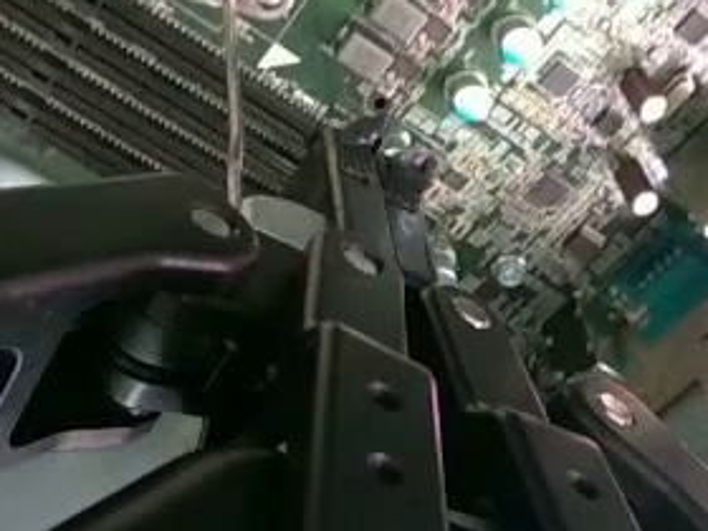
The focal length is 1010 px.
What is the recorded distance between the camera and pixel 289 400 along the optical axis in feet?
0.32

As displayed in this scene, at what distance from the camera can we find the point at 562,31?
0.20m

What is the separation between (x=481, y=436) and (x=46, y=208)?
51 mm

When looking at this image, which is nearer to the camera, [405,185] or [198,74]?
[405,185]

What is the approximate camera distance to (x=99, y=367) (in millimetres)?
108

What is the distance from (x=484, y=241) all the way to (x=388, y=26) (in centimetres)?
5.9

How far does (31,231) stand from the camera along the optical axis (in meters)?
0.10

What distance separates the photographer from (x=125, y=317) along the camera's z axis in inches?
4.20

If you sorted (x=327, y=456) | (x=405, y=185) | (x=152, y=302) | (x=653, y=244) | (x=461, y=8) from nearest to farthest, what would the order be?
1. (x=327, y=456)
2. (x=152, y=302)
3. (x=405, y=185)
4. (x=461, y=8)
5. (x=653, y=244)

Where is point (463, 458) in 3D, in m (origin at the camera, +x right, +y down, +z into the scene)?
(0.012, 0.021, 0.108)

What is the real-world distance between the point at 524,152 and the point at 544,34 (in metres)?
0.03

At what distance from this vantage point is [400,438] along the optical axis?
0.298 feet

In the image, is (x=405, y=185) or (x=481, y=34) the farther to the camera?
(x=481, y=34)

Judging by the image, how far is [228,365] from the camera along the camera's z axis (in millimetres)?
113

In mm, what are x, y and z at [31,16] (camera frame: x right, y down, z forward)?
(-65, -50, 197)

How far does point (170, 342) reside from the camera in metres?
0.11

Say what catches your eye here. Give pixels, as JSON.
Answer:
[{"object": "thin wire locking lever", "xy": [233, 72]}]

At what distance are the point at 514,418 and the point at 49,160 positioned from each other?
0.476 feet
